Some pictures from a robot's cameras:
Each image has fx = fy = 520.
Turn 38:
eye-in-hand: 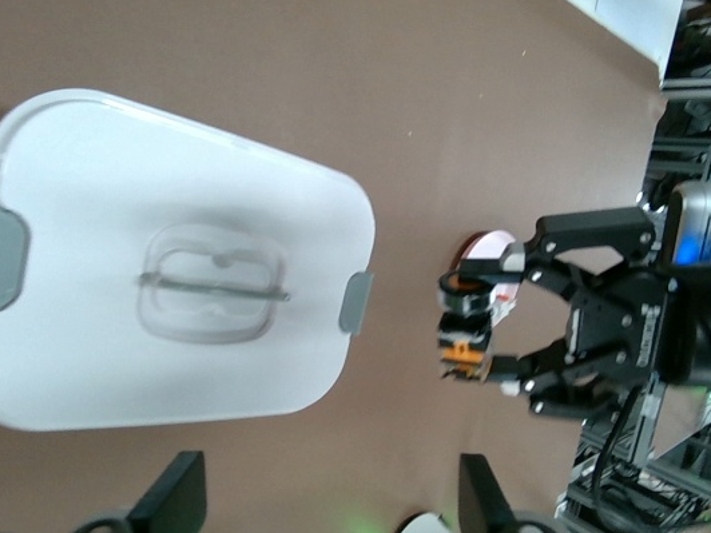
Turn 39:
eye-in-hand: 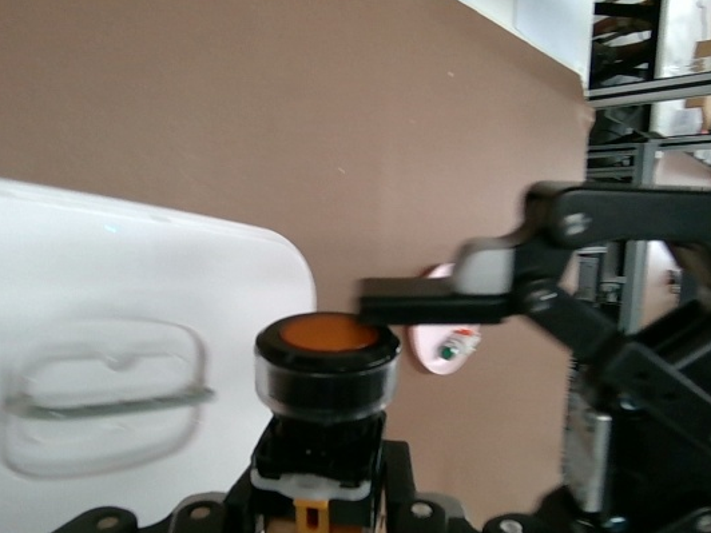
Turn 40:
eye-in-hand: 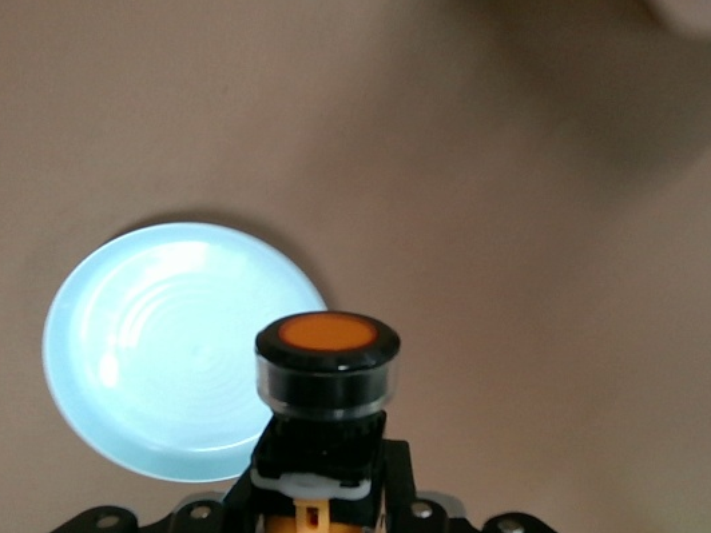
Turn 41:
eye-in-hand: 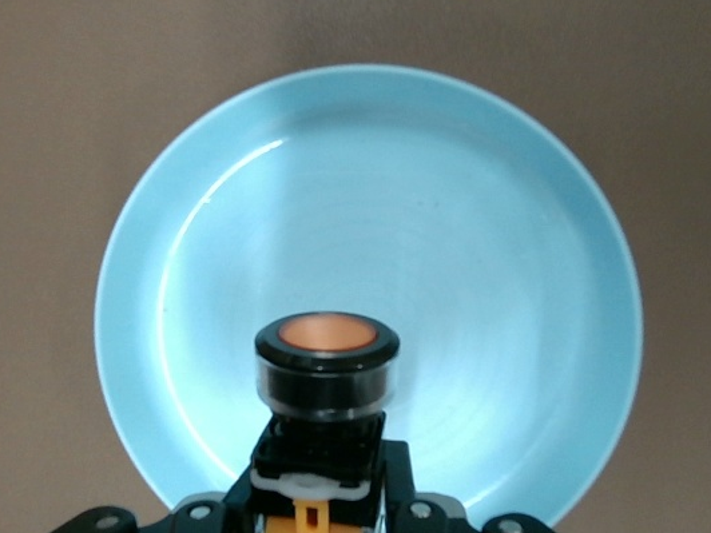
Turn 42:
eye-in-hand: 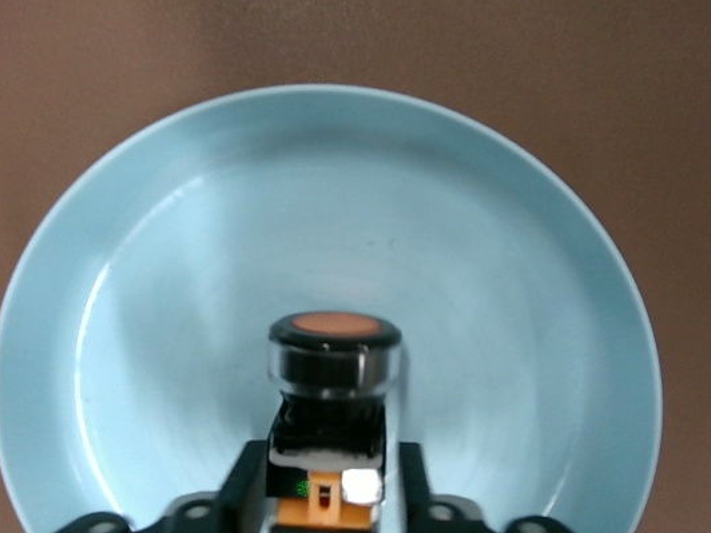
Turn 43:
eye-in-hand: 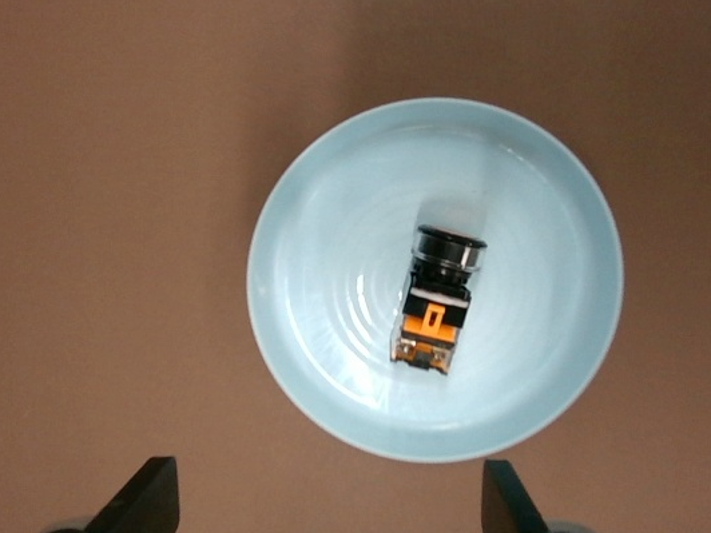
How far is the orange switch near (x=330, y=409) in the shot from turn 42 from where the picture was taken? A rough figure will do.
13 cm
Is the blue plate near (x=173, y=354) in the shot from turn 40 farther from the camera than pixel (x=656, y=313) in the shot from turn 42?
yes
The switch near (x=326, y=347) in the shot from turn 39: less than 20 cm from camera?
yes
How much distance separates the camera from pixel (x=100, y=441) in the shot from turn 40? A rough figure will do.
35 cm
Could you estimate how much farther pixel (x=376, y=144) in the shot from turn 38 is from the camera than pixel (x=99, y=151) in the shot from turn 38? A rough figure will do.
36 cm
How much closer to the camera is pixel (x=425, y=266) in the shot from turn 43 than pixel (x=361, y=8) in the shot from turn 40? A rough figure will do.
8 cm
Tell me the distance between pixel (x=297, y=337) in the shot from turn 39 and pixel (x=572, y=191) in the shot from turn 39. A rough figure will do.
8 cm
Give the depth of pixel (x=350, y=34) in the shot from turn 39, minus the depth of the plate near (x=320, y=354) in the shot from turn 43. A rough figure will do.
38 cm
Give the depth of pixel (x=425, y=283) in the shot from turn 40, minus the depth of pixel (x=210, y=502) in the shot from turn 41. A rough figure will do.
25 cm
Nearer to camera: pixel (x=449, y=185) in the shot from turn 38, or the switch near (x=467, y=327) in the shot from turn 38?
the switch near (x=467, y=327) in the shot from turn 38
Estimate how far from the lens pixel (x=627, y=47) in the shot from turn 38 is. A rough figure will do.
111 cm
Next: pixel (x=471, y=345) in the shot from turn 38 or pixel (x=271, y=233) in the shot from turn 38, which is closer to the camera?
pixel (x=471, y=345) in the shot from turn 38
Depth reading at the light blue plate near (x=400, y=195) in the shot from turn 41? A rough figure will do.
18 cm
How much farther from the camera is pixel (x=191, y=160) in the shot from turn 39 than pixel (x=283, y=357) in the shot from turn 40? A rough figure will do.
40 cm
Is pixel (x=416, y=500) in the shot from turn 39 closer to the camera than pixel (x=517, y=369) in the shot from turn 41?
yes
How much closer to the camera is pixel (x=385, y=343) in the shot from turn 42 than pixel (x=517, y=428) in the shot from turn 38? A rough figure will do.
103 cm
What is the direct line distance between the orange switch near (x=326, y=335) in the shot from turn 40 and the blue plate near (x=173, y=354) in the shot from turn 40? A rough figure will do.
26 cm
